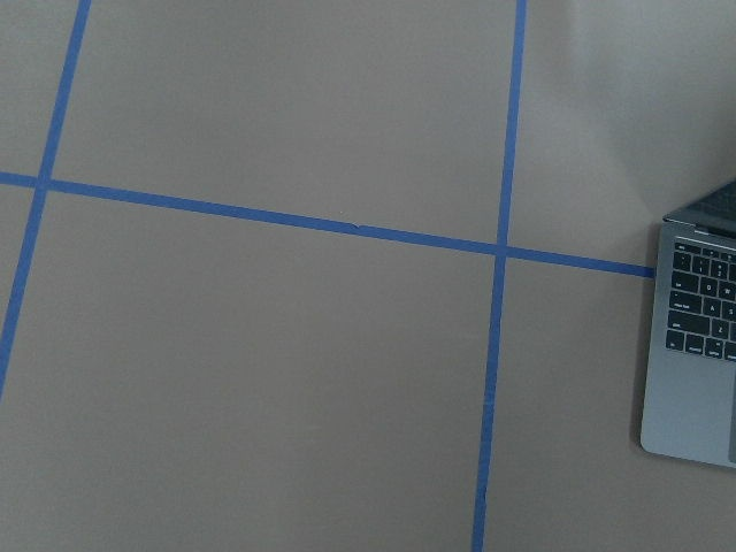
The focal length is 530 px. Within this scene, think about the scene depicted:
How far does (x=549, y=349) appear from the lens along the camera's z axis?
481mm

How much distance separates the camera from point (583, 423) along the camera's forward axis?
1.557ft

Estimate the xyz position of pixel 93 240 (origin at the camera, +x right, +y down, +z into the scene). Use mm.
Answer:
(-233, -32, 453)

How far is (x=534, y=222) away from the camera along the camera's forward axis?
1.628 feet

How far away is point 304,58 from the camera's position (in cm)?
49.6

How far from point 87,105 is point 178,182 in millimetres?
106

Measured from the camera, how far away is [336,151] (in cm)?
48.6

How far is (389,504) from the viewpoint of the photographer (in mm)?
448

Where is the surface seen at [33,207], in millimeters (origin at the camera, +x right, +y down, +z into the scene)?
(-283, -60, 451)

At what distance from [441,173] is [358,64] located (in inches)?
5.05

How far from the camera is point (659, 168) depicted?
0.52 m

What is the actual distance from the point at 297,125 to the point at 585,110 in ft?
0.91

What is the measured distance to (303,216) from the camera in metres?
0.47

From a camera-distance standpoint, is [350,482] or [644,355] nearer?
[350,482]

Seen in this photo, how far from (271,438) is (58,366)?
18.5 cm

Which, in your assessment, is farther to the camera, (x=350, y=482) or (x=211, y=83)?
(x=211, y=83)

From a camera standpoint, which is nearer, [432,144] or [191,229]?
[191,229]

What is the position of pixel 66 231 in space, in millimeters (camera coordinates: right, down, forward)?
(-256, -39, 451)

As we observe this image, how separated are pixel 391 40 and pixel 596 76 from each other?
0.671ft

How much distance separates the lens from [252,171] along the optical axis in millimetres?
475

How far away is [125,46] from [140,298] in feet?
0.75
